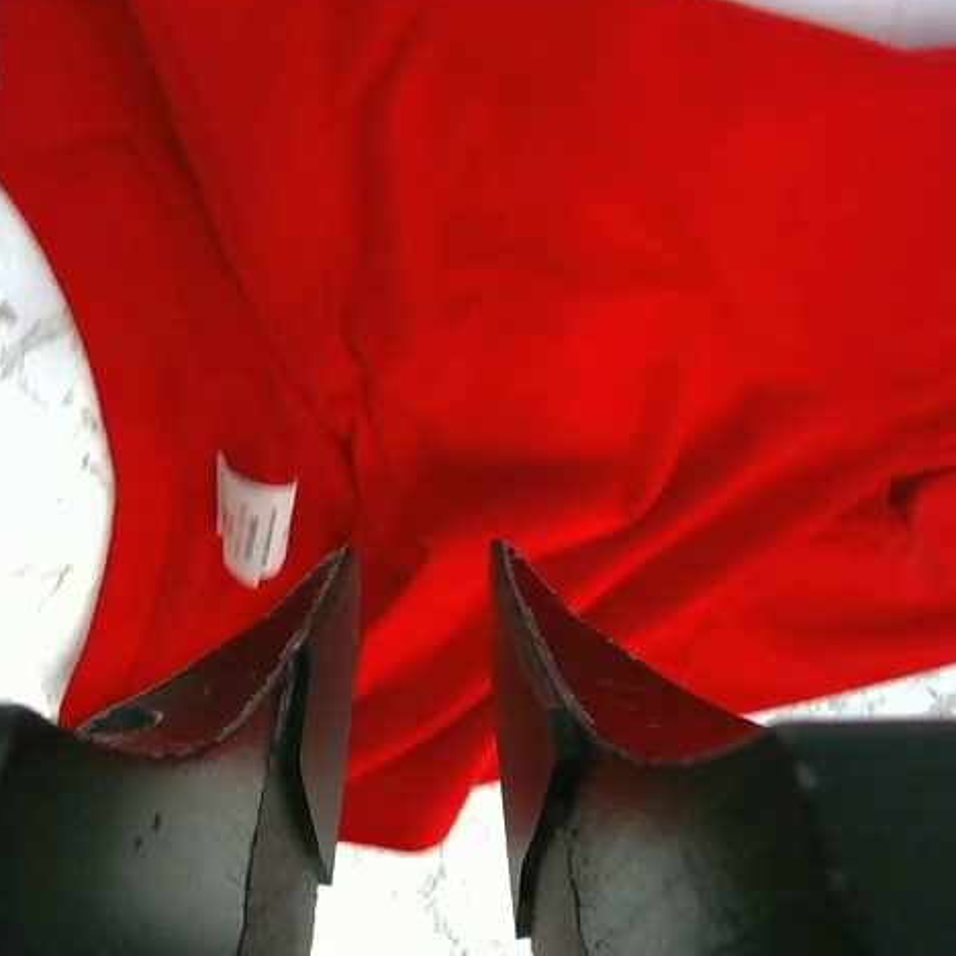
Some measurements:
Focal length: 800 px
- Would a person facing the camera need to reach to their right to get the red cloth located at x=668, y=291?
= no
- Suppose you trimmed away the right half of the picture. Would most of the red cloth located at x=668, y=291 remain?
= no
